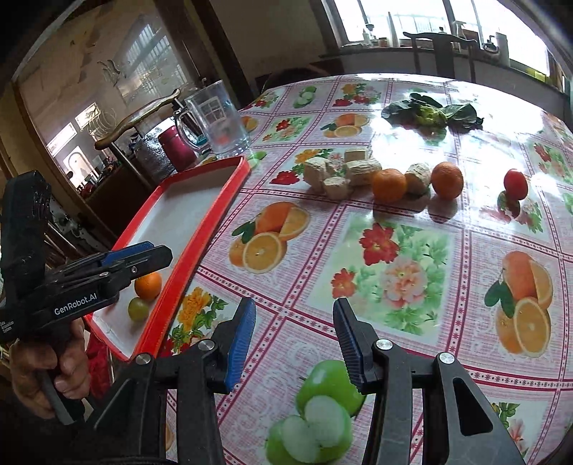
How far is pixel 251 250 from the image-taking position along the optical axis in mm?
212

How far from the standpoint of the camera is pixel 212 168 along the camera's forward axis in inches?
13.00

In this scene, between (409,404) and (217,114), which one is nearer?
(409,404)

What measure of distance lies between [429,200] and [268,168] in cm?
22.3

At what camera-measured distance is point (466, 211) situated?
6.27 inches

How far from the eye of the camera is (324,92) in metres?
0.398

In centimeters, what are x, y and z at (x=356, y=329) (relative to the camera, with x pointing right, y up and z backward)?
(2.7, -3.6, -8.7)

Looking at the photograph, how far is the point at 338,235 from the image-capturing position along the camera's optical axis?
191 mm

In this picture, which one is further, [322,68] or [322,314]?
[322,68]

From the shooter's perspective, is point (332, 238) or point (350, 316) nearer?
point (350, 316)

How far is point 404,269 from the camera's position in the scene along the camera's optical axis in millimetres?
151

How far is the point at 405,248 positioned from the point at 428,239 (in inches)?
0.95

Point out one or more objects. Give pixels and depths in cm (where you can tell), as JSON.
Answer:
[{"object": "red tomato", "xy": [516, 183]}, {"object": "tray", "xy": [215, 211], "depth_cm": 23.9}]

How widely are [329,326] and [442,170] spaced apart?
0.168 meters

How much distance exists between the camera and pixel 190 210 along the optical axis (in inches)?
12.04

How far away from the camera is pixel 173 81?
43.57 inches

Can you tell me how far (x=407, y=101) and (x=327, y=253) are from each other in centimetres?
34.3

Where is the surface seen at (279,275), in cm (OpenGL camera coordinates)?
(-1.0, -2.4, -18.4)
